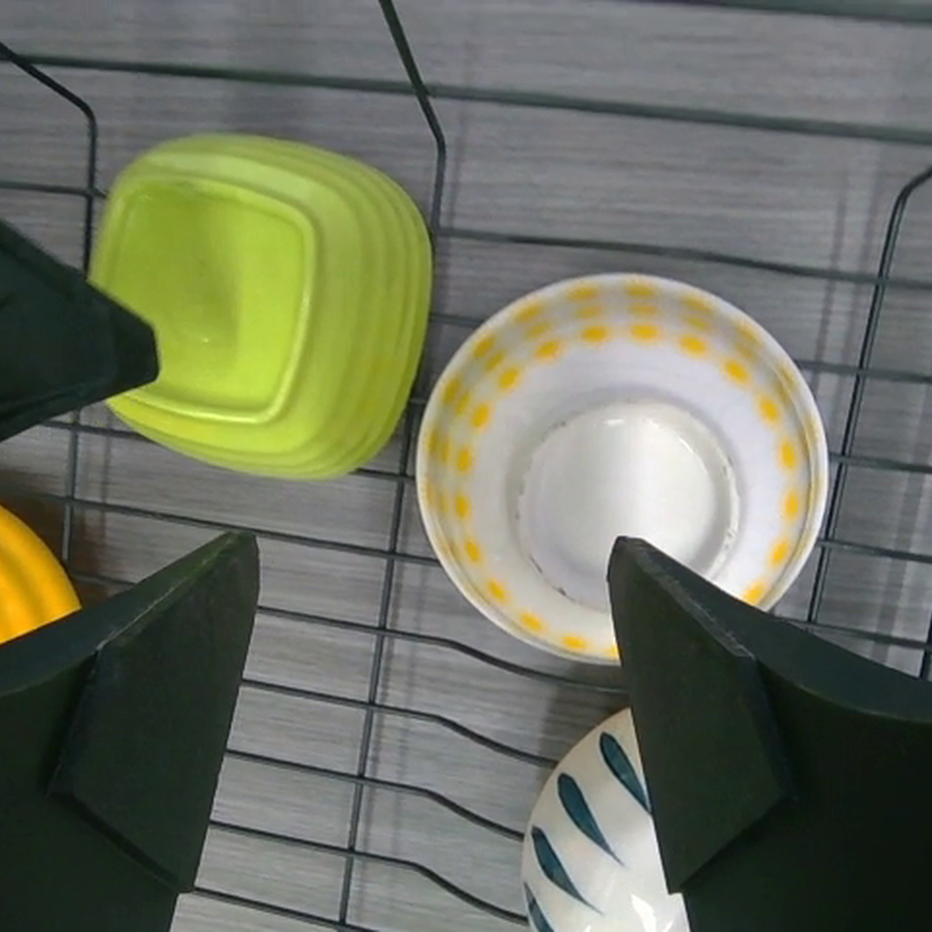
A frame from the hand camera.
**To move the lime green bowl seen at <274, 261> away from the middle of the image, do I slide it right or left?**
left

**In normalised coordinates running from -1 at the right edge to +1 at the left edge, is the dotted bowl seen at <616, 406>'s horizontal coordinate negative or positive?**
negative

